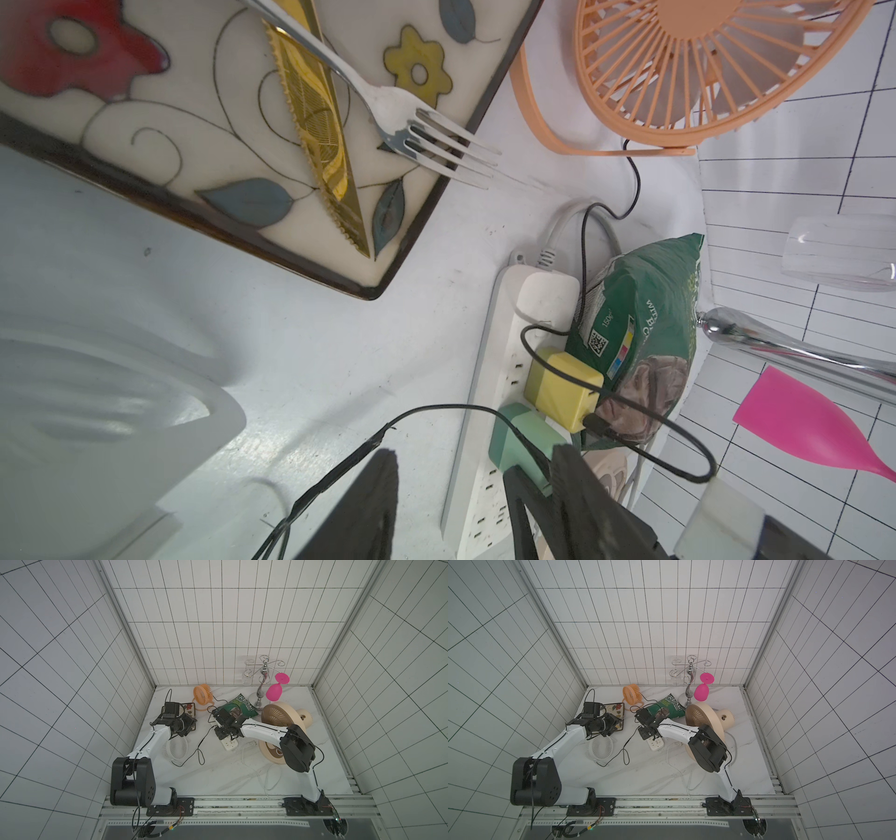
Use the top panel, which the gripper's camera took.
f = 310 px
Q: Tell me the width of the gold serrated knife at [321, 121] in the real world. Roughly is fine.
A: 17 mm
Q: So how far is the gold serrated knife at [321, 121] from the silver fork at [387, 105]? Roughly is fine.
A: 30 mm
